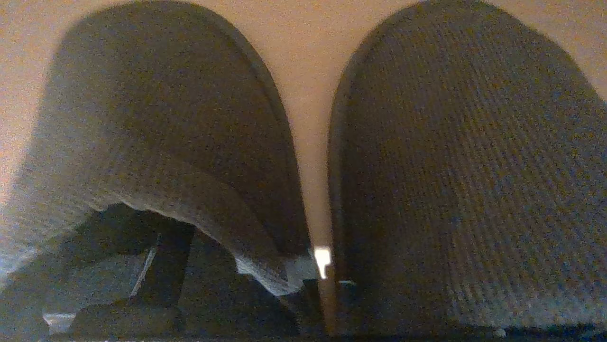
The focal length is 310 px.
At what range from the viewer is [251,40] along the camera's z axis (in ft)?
0.437

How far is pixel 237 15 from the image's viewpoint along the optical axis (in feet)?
0.437

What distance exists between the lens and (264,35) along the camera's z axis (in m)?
0.133

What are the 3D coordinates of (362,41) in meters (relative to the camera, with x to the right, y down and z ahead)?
(0.025, -0.058, 0.134)

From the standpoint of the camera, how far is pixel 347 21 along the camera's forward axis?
5.25 inches

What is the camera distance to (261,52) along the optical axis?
134mm

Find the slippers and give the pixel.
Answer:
(464,190)

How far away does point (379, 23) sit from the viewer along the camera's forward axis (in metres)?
0.133

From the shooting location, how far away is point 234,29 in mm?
132

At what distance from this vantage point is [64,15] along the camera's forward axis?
0.131m
